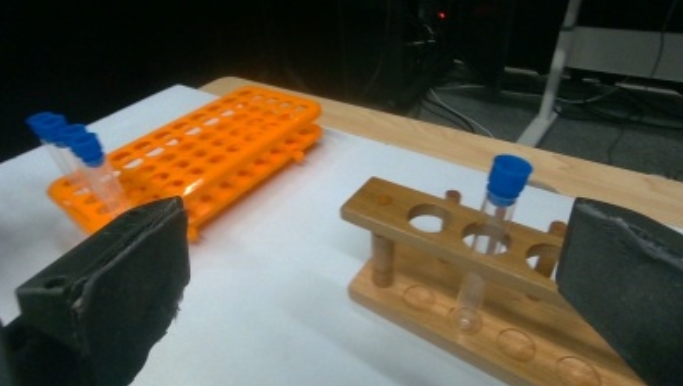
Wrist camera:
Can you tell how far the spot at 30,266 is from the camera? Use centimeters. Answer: approximately 31.6 centimeters
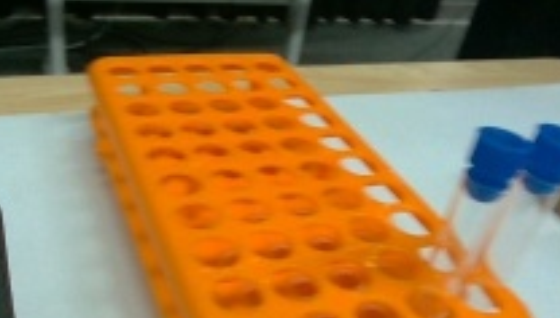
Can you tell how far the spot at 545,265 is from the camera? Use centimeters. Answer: approximately 33.0 centimeters
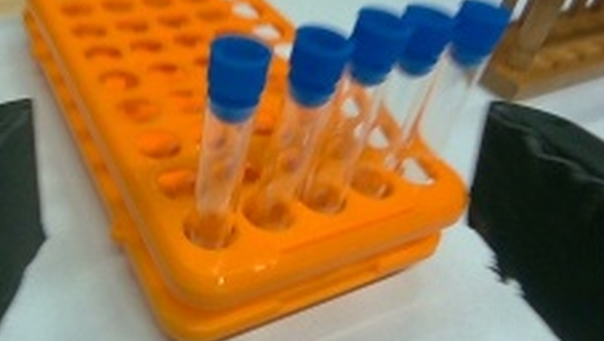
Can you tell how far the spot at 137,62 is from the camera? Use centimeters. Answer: approximately 25.2 centimeters
